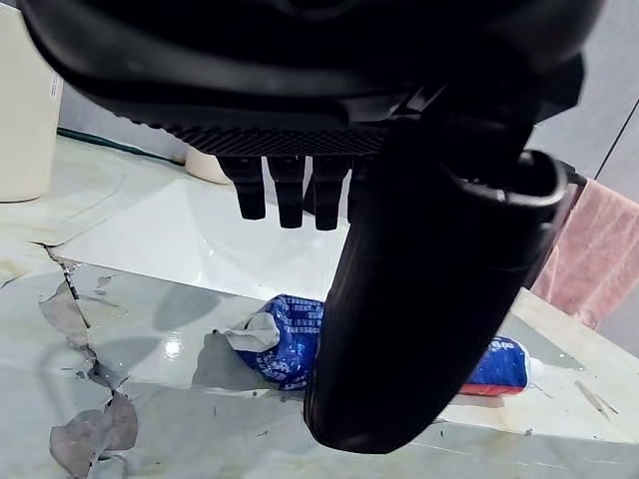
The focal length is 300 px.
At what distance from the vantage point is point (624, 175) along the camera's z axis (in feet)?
2.366

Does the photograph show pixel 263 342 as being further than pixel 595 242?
No

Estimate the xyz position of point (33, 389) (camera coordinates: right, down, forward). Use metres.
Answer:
(-0.114, 0.052, 0.114)

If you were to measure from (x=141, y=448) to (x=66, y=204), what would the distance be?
220 millimetres

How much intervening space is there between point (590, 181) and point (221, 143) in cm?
83.3

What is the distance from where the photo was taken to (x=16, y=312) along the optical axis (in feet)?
0.416

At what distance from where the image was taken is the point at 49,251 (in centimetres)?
17.4

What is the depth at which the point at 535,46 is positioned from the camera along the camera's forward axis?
38mm

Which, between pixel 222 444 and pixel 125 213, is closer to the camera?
pixel 222 444

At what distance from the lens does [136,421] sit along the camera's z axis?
126 mm

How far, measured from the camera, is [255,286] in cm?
49.5

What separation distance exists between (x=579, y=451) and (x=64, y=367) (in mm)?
276

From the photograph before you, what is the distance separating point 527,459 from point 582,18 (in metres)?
0.224

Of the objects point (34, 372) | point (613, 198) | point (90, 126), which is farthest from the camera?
point (613, 198)

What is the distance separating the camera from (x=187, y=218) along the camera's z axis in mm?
445

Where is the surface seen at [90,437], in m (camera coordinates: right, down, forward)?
(-0.101, 0.076, 0.125)

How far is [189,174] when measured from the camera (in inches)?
20.11
